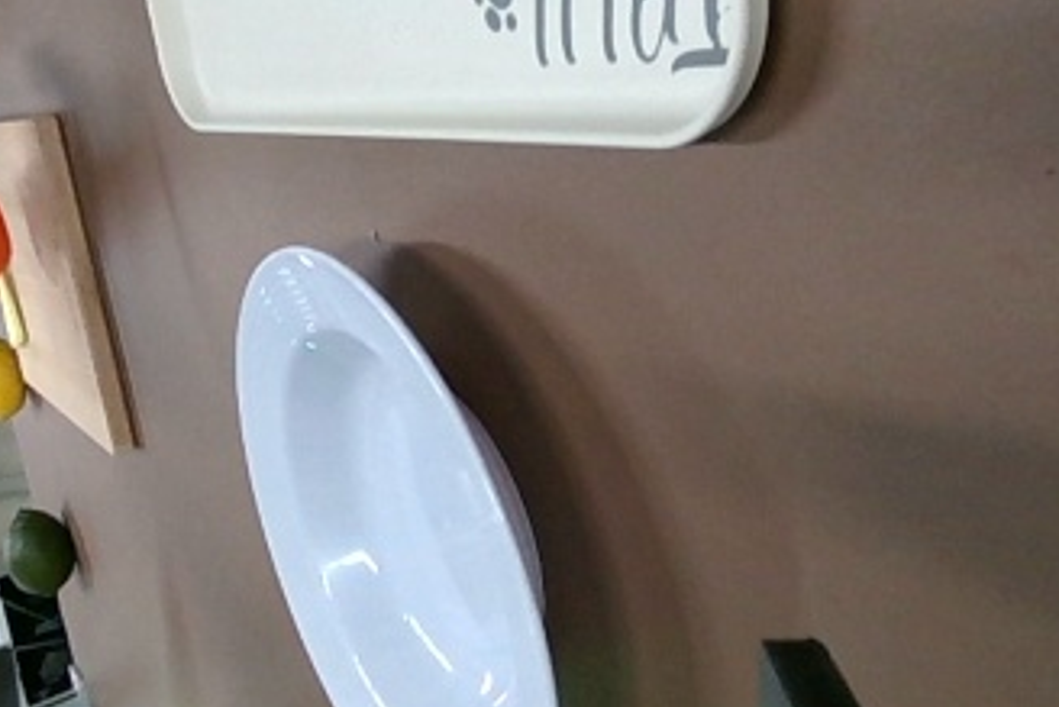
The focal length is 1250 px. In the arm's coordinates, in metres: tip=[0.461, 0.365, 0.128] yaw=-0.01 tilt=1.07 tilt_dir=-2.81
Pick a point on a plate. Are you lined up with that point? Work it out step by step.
Plate: at (398, 540)
Going straight down, the gripper lands at: (1029, 381)
Error right in the picture ≈ -0.233 m
Error up in the picture ≈ -0.190 m
Picture right, in the arm's axes = (cos(yaw), sin(yaw)) = (cos(-0.01), sin(-0.01)) = (1.000, -0.010)
Picture up, in the arm's axes = (-sin(yaw), cos(yaw)) = (0.010, 1.000)
Move = error right × picture right + error up × picture up = -0.233 × (1.000, -0.010) + (-0.190) × (0.010, 1.000) = (-0.235, -0.188) m
Target = tip + move = (0.461, 0.365) + (-0.235, -0.188) = (0.226, 0.177) m
Distance to move = √((-0.235)² + (-0.188)²) = 0.301 m
Lined up (within 0.02 m)? 0.301 ≥ 0.02, so no
